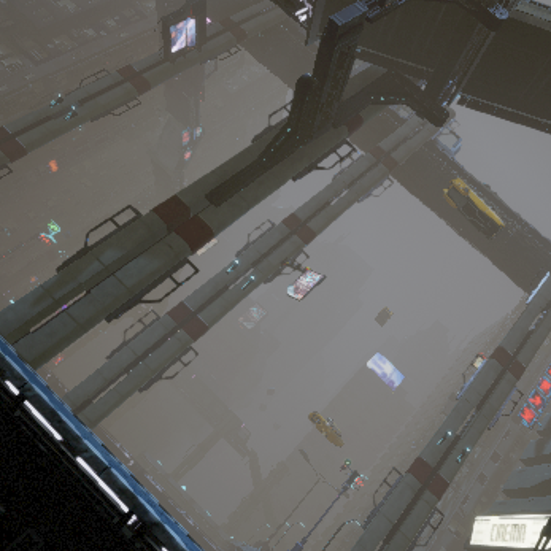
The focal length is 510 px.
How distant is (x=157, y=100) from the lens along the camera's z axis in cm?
7610

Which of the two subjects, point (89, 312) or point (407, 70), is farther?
point (407, 70)

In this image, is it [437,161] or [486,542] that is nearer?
[486,542]

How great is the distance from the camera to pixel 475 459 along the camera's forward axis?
55.5m

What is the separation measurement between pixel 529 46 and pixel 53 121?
27677mm

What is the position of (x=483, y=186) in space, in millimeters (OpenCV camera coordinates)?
(16264, -6926, 37342)

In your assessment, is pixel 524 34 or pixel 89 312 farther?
pixel 524 34

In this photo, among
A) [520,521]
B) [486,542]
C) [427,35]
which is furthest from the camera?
[486,542]

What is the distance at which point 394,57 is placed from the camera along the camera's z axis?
23.2 meters

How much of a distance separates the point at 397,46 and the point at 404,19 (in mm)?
1390

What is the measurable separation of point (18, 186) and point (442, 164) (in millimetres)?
54766

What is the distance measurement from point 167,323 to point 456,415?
1713cm

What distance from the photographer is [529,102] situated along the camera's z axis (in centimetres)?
2222

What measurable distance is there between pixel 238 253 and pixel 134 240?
13.0 m

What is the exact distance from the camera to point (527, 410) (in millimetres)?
39881

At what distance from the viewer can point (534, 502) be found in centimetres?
3172

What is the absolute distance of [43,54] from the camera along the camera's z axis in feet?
204

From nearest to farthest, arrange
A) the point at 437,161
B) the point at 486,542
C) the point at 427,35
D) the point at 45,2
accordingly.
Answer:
the point at 427,35
the point at 486,542
the point at 437,161
the point at 45,2

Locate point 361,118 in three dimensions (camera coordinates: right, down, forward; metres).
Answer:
(4.03, -7.18, 22.70)

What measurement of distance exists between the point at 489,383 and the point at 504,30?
1963cm

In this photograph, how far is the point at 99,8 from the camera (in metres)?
63.8

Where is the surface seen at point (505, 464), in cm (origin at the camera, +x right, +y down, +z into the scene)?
(2584, 2107, 5369)

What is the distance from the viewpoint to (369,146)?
42979mm
